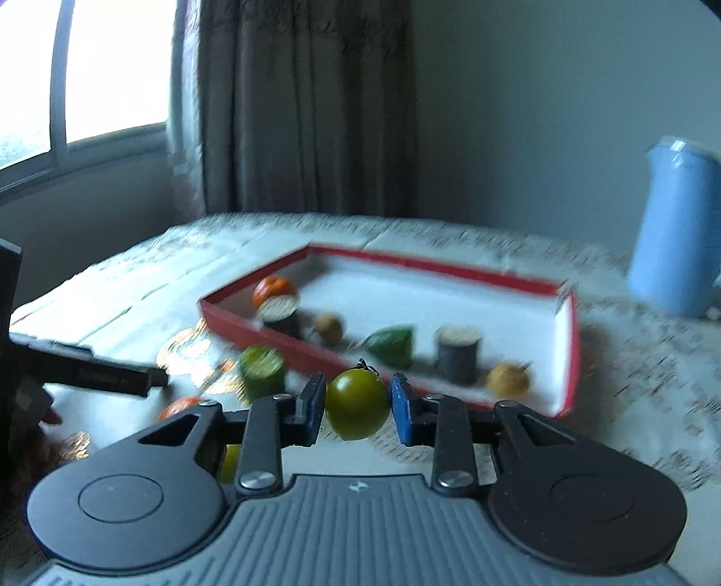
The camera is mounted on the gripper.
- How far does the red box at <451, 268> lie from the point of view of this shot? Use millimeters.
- roughly 345 mm
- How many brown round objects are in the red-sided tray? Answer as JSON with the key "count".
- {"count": 2}
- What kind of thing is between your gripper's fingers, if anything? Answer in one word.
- Fruit
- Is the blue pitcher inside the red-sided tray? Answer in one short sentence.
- No, the blue pitcher is outside the tray.
